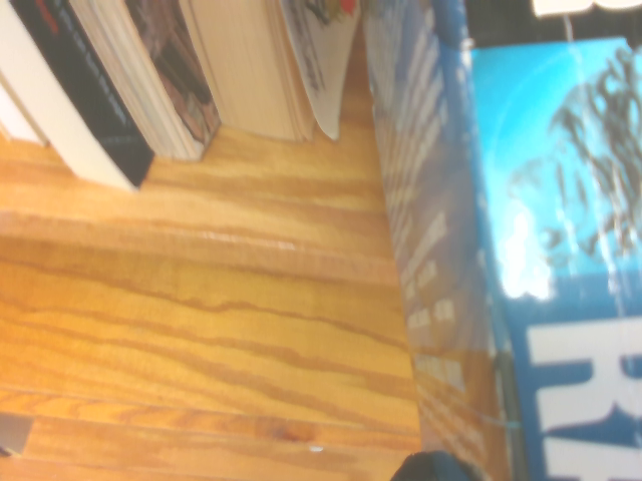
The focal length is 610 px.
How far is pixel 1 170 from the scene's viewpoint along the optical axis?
0.177 meters

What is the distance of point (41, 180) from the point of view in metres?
0.177

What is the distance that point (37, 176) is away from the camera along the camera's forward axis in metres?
0.178

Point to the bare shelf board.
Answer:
(202, 332)
